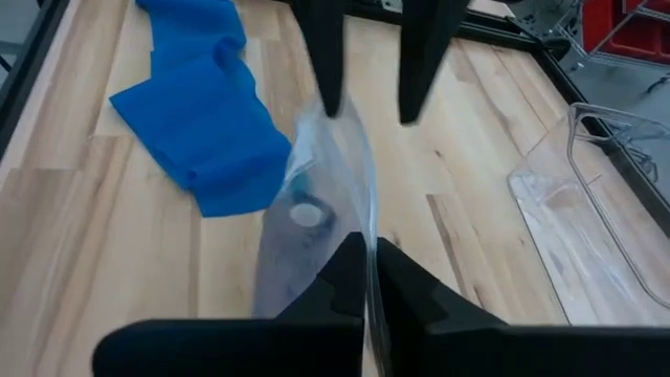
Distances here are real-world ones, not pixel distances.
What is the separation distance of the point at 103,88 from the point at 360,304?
0.353 meters

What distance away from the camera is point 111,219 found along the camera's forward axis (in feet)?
0.823

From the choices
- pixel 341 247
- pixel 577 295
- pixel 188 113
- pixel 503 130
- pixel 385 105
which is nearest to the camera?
pixel 341 247

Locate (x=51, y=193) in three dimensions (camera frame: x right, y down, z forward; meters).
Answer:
(-0.211, 0.003, 0.248)

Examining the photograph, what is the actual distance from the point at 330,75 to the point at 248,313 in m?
0.185

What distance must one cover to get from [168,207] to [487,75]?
1.667 feet

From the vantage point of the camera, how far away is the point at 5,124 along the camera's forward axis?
26.6cm

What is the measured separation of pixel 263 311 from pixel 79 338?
112 millimetres

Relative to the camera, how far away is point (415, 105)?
0.144 metres

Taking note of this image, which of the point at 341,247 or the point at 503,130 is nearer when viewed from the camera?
the point at 341,247

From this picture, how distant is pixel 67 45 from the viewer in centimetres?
32.7

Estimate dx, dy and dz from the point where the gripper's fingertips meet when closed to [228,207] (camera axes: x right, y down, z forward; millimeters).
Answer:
(-101, -3, 173)

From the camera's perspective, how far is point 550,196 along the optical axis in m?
0.422

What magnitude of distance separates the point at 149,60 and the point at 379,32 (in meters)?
0.328

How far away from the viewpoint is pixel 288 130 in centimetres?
35.3

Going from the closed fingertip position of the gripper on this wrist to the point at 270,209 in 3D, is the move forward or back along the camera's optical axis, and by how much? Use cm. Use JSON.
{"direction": "forward", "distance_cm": 18.1}

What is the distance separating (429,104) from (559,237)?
22.5 cm

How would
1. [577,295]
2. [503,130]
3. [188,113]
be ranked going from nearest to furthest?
[188,113] < [577,295] < [503,130]

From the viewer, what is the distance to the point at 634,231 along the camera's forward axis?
0.435 meters

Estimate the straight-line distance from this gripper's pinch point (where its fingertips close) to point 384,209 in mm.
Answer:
227

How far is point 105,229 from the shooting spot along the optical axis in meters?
0.246

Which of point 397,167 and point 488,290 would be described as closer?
point 488,290

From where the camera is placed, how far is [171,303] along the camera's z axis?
9.17 inches

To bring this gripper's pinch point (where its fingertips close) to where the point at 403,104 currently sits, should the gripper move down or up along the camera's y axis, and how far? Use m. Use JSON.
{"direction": "up", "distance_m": 0.056}

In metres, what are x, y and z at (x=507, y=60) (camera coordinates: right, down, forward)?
(0.302, -0.229, 0.598)

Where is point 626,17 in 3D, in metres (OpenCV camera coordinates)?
(1.982, -1.178, 2.302)

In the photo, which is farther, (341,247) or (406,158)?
(406,158)
